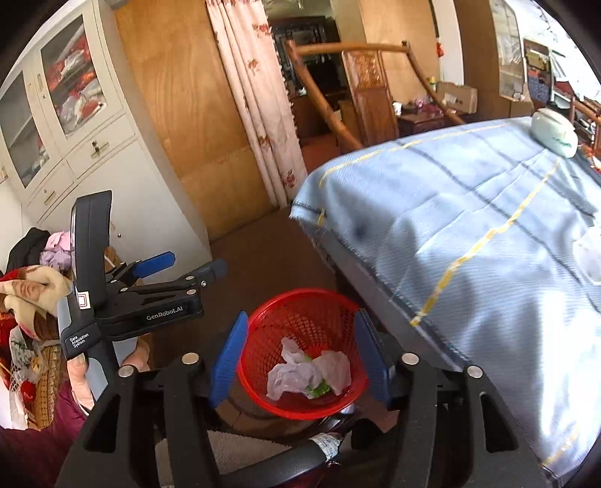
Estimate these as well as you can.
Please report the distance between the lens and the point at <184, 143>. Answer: 117.2 cm
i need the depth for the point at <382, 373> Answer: 7.0 cm
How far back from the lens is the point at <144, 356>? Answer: 16.1 cm
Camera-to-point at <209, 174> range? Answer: 137.4 cm
